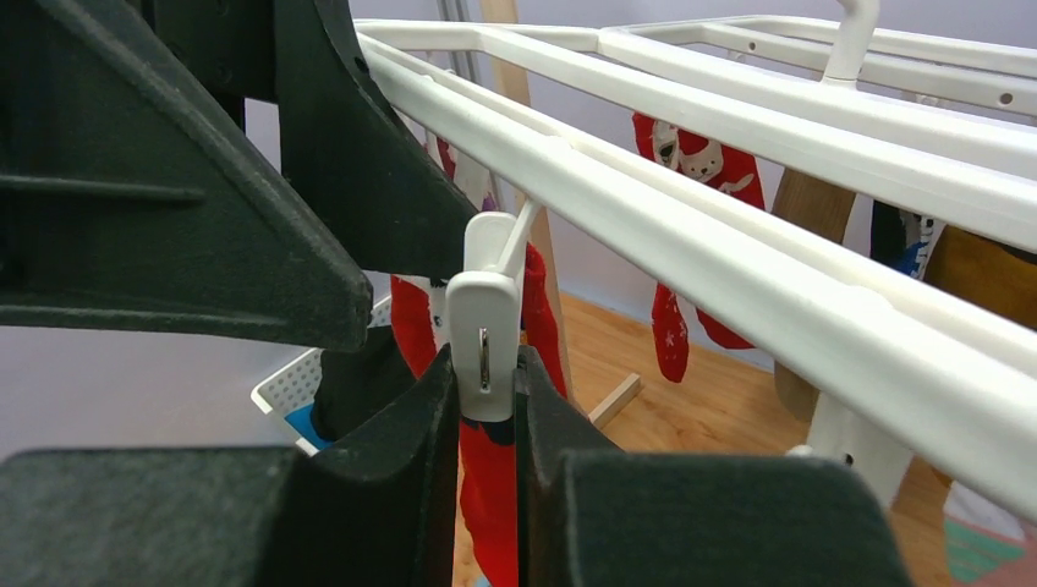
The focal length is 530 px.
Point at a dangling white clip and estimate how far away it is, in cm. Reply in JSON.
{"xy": [484, 290], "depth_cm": 11.0}
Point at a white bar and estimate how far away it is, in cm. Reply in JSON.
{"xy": [909, 378], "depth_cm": 6.4}
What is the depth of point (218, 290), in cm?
9.1
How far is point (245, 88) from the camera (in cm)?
15.2
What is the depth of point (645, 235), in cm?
9.4
